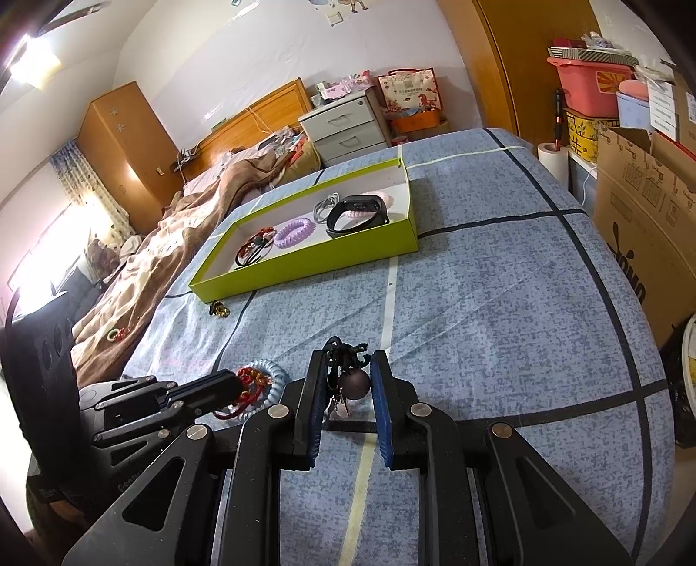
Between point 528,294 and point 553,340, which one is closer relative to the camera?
point 553,340

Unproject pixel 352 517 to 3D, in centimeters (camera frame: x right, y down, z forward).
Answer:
(0.3, 11.3, 10.0)

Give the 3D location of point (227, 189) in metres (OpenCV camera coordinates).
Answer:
(-0.452, -0.394, 0.897)

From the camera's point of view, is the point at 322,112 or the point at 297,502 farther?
the point at 322,112

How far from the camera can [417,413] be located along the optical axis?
75 mm

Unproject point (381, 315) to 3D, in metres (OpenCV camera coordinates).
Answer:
(0.025, 0.016, 0.188)

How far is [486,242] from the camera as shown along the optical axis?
0.617 feet

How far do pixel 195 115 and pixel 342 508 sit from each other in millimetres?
2635

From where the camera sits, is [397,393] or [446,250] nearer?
[397,393]

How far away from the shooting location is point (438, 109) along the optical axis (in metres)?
1.26

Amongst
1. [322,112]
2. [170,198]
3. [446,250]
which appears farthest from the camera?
[170,198]

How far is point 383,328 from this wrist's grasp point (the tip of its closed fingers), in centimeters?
5.7

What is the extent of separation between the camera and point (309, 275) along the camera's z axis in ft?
0.84

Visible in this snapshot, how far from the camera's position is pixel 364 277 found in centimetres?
22.2

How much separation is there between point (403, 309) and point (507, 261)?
8.5 centimetres

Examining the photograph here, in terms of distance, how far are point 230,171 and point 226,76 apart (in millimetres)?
1262

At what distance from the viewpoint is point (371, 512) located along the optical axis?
0.325 ft

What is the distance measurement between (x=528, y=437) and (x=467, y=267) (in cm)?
12.4

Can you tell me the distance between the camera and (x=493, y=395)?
117 mm

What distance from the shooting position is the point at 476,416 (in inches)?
4.46

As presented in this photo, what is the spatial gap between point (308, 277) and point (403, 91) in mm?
1570

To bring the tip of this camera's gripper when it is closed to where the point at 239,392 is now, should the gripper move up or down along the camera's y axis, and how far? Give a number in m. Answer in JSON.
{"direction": "down", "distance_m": 0.031}

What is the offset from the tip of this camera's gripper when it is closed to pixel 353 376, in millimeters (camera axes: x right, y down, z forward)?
(2, 1, -13)

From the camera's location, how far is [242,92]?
1.51 m

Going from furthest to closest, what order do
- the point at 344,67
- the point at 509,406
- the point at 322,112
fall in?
the point at 344,67
the point at 322,112
the point at 509,406

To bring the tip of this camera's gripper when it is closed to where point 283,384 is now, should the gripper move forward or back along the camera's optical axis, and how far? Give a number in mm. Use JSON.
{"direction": "forward", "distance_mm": 47}

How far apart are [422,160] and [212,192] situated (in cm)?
140.9
